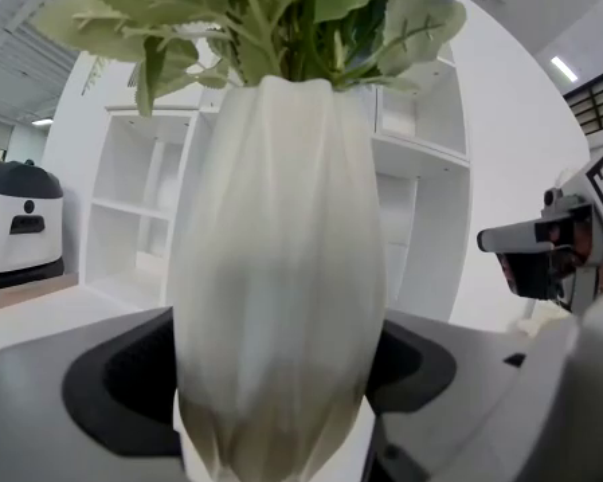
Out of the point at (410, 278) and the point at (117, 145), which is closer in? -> The point at (117, 145)
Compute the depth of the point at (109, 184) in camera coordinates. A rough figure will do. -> Approximately 381 millimetres
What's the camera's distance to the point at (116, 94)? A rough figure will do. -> Approximately 298 millimetres
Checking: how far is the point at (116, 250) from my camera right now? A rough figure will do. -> Approximately 462 millimetres
